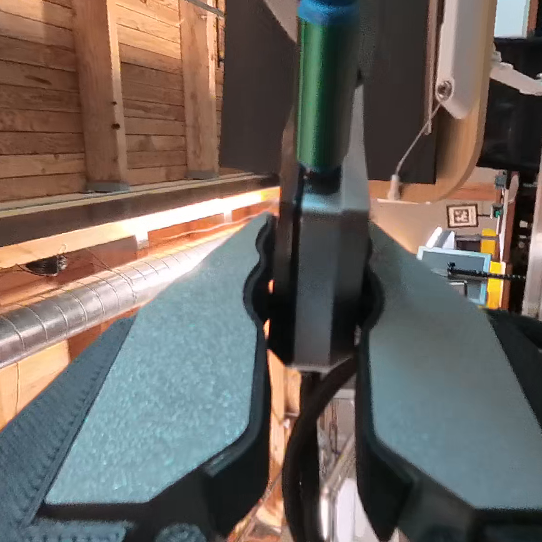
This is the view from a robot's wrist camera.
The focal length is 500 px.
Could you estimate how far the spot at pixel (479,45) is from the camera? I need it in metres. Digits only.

0.315

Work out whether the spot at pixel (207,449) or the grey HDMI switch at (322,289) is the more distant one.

grey HDMI switch at (322,289)

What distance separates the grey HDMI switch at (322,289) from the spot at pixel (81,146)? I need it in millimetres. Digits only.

3797

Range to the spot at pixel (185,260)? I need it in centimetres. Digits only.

340.1

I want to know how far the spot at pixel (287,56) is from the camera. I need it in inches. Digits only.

19.5

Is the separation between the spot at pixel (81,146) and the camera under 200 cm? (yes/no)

no

